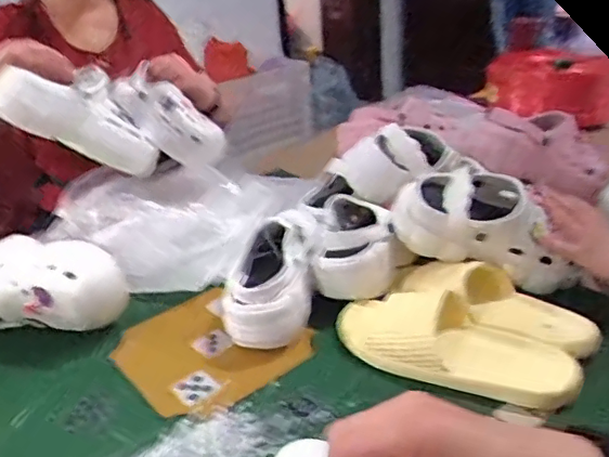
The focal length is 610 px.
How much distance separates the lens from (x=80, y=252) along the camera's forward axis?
2.544 feet

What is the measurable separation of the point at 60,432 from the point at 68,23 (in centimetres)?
89.6

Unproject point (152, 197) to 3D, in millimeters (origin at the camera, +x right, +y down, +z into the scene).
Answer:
(-286, -58, 1151)

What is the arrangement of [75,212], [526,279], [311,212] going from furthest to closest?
1. [75,212]
2. [311,212]
3. [526,279]

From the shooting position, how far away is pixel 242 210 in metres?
1.089

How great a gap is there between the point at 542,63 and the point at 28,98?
1171mm

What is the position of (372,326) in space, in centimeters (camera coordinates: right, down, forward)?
(7.8, 11.3, 70.4)

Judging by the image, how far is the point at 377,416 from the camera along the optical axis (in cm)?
36.3

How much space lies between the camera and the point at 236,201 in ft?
3.537

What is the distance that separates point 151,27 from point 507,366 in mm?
1037

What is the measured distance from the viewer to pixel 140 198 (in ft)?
3.608

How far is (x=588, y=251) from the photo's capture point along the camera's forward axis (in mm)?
766

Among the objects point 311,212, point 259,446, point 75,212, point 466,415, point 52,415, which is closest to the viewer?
point 466,415

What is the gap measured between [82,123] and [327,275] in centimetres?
39.9

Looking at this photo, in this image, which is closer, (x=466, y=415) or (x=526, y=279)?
(x=466, y=415)

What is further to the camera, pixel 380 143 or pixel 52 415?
pixel 380 143

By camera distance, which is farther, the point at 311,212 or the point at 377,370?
the point at 311,212

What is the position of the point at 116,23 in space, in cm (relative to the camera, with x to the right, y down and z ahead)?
(-38.0, -41.6, 123.9)

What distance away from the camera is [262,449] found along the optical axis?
1.953 feet

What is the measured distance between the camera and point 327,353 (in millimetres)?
706

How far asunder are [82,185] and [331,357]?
2.007 feet

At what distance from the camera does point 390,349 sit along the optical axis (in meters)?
0.684

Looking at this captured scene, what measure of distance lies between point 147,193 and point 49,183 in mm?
358
